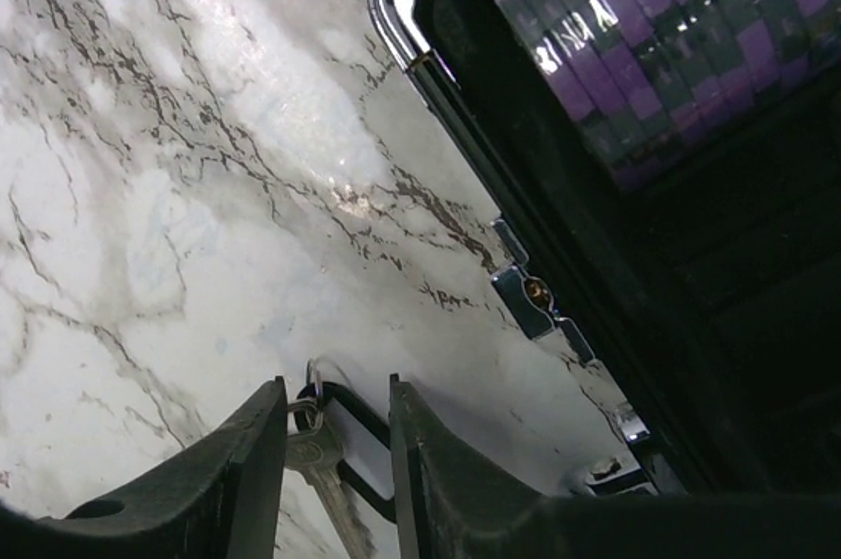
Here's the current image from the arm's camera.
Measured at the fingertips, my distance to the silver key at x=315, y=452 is 0.02 meters.
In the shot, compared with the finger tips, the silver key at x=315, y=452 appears lower.
